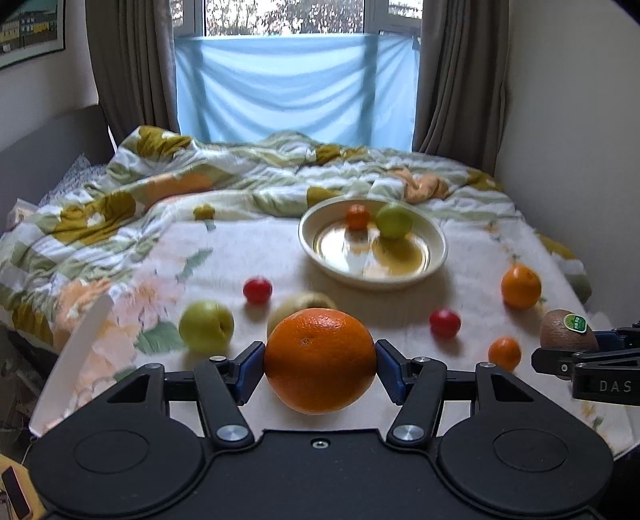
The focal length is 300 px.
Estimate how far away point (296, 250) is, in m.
0.39
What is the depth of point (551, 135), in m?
0.76
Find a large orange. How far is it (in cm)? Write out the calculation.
Position in the image: (321, 353)
Edge pixels: (264, 361), (376, 361)
Size in pixels = 376 − 264 = 112 px
Physical size ≈ 4.8 cm
Distance = focal length × physical size ÷ size in pixels = 300 × 4.8 ÷ 112 = 12.9 cm
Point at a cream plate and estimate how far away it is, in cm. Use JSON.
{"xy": [365, 261], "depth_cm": 37.0}
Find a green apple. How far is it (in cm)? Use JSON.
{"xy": [205, 327], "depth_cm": 24.6}
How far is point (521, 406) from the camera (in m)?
0.06
